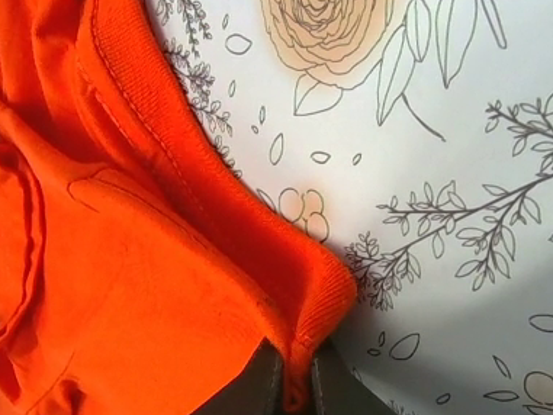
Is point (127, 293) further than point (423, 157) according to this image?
Yes

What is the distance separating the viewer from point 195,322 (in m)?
0.173

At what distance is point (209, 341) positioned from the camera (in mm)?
170

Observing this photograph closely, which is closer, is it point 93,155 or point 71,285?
point 93,155

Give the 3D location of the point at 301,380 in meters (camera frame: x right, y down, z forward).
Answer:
(0.006, 0.039, 0.124)

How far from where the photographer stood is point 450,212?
110 mm

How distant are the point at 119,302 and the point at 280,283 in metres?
0.081

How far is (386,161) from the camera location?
0.119 meters

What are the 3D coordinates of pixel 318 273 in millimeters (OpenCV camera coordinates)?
(10, 16, 135)

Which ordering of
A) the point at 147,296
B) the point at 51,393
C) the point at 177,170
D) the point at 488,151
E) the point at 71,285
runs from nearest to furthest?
the point at 488,151 → the point at 177,170 → the point at 147,296 → the point at 71,285 → the point at 51,393

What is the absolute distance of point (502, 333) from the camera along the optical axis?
107 mm

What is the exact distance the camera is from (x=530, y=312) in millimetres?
102

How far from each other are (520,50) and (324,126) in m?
0.047

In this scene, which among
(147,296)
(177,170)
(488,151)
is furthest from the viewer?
(147,296)

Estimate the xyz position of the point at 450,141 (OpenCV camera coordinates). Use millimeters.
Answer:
(33, -12, 107)

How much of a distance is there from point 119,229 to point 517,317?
0.428 feet

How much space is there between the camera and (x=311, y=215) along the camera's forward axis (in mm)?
140

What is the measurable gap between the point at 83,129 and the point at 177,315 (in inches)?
2.69

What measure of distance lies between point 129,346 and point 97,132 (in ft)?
0.245

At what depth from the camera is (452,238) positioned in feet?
0.365

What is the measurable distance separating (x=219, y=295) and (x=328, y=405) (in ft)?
0.242

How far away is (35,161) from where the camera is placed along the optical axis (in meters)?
0.205

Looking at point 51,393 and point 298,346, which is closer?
point 298,346
